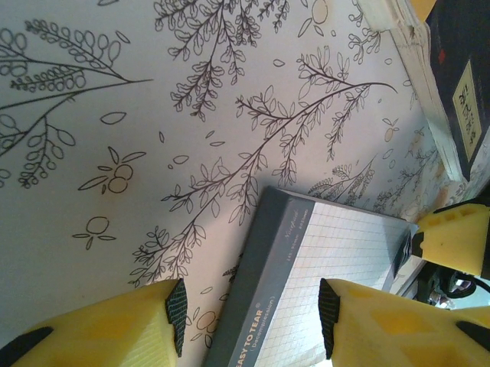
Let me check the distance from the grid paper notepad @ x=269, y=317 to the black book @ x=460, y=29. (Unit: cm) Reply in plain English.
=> Going straight from the grid paper notepad @ x=269, y=317 to the black book @ x=460, y=29 covers 18.5 cm.
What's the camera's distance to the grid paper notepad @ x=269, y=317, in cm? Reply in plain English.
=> The grid paper notepad @ x=269, y=317 sits 12.7 cm from the camera.
